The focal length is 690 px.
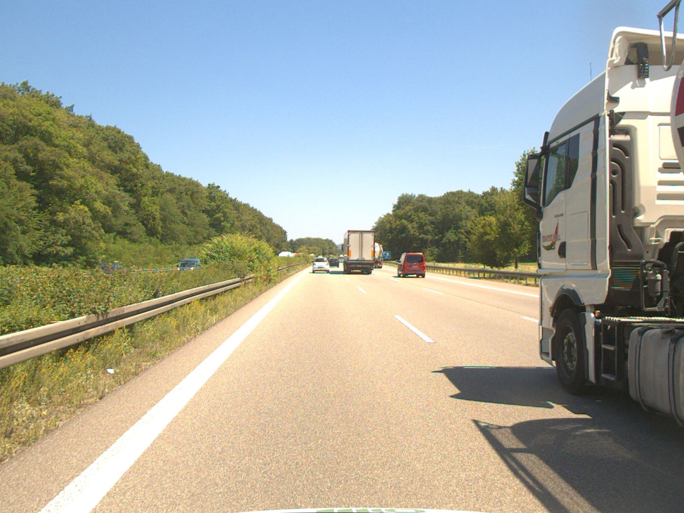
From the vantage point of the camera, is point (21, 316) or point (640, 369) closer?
point (640, 369)

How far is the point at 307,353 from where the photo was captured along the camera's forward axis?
1093cm

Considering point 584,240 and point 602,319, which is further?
point 584,240

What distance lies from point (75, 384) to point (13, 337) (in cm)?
104

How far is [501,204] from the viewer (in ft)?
231

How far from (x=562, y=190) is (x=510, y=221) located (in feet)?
203

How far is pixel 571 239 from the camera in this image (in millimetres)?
8451

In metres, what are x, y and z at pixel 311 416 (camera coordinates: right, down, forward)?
(-0.29, 1.46, 6.59)

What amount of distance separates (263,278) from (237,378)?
24.7 m

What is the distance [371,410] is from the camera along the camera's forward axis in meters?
7.06

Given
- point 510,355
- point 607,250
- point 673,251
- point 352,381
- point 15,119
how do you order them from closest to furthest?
point 673,251 < point 607,250 < point 352,381 < point 510,355 < point 15,119

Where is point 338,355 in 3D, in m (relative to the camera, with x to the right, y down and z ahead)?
(-0.06, 1.47, 10.77)

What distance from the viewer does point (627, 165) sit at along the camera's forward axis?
6720mm

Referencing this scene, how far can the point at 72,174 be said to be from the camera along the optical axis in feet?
243

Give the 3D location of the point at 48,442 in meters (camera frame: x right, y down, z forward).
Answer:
(-2.38, 1.43, 5.57)

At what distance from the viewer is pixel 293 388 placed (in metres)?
8.05

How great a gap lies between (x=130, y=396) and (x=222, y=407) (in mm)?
1232

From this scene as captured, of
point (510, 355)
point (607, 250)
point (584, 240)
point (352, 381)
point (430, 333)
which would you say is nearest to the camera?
point (607, 250)

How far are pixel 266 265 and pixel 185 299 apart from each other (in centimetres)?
1956

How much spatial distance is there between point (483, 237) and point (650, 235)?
72163 mm

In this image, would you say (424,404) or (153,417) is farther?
(424,404)

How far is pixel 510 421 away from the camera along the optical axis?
21.4 ft

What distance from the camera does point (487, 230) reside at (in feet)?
253
